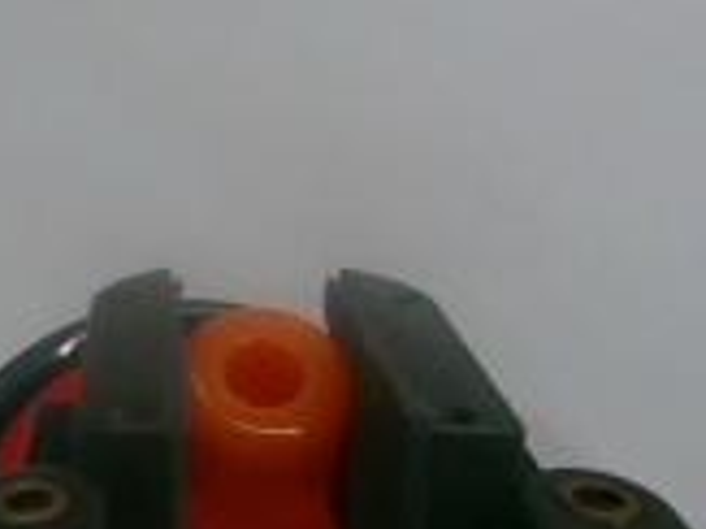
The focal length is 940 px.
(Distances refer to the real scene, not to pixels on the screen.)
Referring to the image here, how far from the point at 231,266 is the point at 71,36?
6.8cm

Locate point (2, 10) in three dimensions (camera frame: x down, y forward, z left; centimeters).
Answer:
(-5.4, 19.0, 7.3)

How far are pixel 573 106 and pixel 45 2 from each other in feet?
0.359

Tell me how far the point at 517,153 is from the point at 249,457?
0.109m

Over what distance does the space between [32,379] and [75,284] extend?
44mm

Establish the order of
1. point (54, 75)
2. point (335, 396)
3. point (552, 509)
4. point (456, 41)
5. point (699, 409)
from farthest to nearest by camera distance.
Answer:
point (456, 41), point (54, 75), point (699, 409), point (335, 396), point (552, 509)

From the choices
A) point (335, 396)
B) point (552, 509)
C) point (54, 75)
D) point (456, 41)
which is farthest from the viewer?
point (456, 41)

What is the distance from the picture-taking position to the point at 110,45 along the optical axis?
0.187 metres

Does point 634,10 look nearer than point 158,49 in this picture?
No

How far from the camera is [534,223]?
0.566ft

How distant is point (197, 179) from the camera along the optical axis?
16.7cm

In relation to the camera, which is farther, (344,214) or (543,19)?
(543,19)

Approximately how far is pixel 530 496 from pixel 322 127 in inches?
4.59

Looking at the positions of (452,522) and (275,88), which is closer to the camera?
(452,522)

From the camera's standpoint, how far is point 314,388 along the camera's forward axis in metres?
0.093

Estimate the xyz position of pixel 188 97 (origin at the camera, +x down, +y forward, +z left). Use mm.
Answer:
(-32, 181, 32)

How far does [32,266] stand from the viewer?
15.0 centimetres

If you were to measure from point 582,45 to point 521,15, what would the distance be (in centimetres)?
1.4

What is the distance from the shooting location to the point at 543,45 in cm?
20.6

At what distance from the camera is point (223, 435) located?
8.9cm

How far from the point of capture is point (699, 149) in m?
0.191

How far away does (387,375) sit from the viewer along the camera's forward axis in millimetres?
84

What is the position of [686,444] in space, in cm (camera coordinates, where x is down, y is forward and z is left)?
(2.7, 14.8, -4.8)
